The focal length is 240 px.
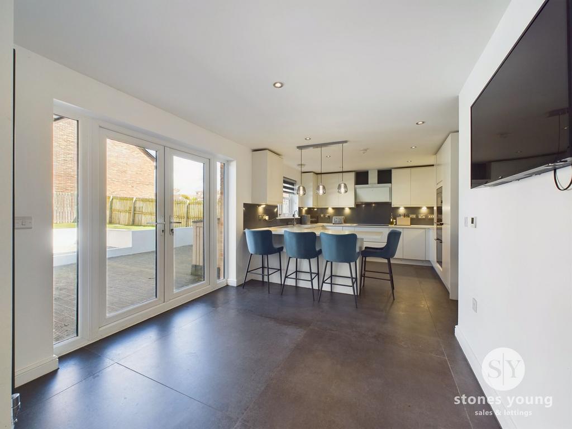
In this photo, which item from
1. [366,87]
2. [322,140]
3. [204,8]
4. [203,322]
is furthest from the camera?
[322,140]

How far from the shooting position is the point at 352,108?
2.73 meters

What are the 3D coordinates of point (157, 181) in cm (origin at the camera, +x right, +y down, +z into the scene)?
(-160, -42, 296)

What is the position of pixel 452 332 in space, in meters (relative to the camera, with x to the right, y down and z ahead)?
(1.76, 1.24, 2.50)

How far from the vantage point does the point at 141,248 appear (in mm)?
2840

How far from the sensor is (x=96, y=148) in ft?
7.61

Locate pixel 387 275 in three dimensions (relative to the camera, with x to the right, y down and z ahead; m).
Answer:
(2.10, 1.25, 4.90)

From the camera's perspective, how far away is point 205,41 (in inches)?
65.2

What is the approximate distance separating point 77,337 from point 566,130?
3.55m

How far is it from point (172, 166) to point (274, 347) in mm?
2512

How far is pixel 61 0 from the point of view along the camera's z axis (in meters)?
1.33

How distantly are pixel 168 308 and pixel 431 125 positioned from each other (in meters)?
4.31

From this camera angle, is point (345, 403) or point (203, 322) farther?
point (203, 322)

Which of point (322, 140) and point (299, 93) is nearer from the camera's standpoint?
point (299, 93)

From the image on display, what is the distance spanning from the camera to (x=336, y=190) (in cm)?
682

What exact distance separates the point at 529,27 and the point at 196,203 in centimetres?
359

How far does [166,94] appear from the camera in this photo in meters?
2.41

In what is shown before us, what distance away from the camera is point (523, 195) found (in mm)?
1239

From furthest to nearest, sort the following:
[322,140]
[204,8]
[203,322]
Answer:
1. [322,140]
2. [203,322]
3. [204,8]

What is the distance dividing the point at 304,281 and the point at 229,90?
3.06m

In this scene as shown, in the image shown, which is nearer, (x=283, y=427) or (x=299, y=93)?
(x=283, y=427)

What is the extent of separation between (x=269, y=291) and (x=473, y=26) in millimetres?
3680

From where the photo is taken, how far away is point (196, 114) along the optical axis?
2.94 m
